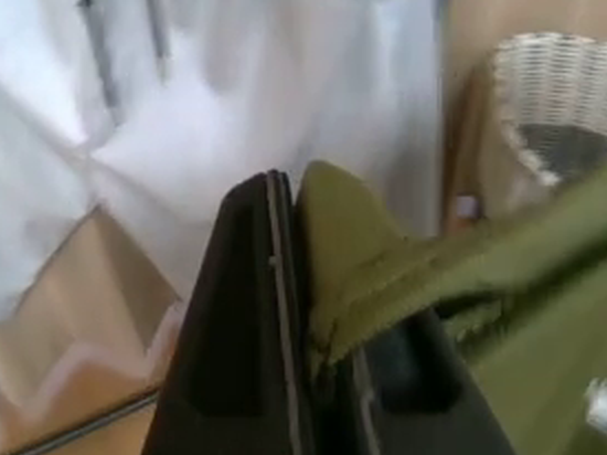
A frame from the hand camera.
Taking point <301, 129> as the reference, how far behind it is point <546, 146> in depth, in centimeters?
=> about 57.4 cm
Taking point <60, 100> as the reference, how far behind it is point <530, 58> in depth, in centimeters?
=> about 43.2 cm
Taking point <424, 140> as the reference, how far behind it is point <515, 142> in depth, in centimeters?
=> about 29.3 cm
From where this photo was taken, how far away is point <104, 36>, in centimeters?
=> about 53.7 cm
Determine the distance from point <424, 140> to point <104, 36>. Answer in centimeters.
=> about 25.6 cm
